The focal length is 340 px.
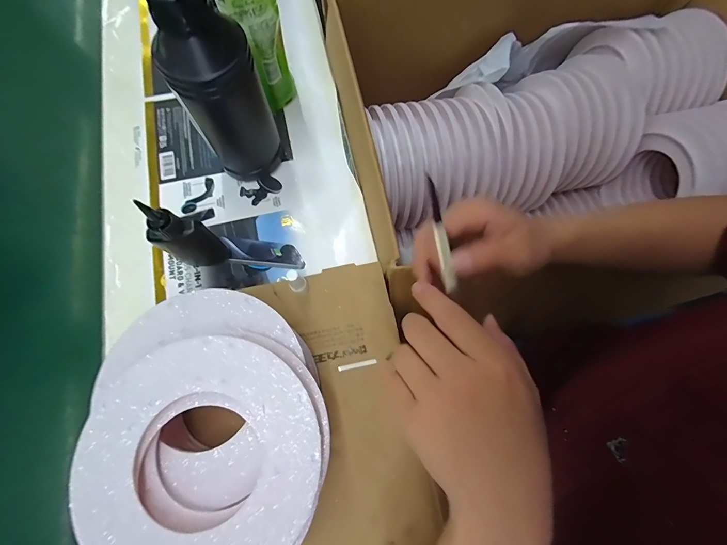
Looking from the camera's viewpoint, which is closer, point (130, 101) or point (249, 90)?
point (249, 90)

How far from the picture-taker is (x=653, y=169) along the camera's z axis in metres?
0.57

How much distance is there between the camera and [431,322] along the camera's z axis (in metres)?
0.24

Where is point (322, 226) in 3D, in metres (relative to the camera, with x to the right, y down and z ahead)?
(-0.053, -0.060, 0.443)

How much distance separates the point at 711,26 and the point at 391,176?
539mm

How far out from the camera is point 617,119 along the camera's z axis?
50.8 centimetres

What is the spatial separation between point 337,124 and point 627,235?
0.38 m

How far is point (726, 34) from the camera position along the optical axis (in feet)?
1.65

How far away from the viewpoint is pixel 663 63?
504mm

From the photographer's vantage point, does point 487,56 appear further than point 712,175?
Yes

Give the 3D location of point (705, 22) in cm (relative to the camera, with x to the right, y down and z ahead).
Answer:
(51.6, -37.7, 51.3)

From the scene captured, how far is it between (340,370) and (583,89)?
0.53m

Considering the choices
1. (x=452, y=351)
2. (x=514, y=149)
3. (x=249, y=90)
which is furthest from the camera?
(x=514, y=149)

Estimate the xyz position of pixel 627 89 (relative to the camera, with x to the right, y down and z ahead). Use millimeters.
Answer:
(392, -272, 504)

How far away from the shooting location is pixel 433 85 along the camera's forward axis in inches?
26.32

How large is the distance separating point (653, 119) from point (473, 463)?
1.949 ft

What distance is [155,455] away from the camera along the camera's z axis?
11.64 inches

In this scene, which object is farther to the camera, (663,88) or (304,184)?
(663,88)

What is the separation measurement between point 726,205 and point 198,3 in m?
0.51

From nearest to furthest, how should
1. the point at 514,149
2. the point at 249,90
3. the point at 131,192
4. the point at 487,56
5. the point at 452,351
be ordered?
the point at 452,351 → the point at 249,90 → the point at 131,192 → the point at 514,149 → the point at 487,56

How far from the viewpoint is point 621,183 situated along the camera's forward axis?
1.929 ft

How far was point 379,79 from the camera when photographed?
24.75 inches

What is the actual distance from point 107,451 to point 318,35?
0.60 m
